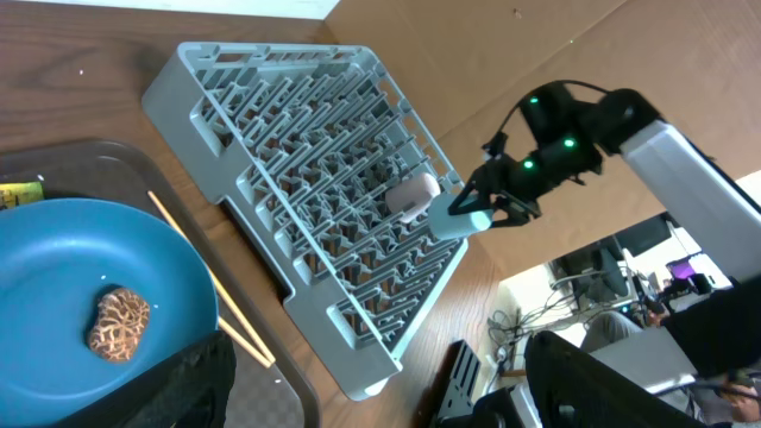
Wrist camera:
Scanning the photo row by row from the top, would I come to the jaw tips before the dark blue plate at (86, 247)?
no
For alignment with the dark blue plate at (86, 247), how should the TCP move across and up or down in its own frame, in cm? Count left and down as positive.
(27.4, 11.1)
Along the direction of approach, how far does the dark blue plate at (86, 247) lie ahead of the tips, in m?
0.231
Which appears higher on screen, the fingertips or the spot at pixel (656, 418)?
the fingertips
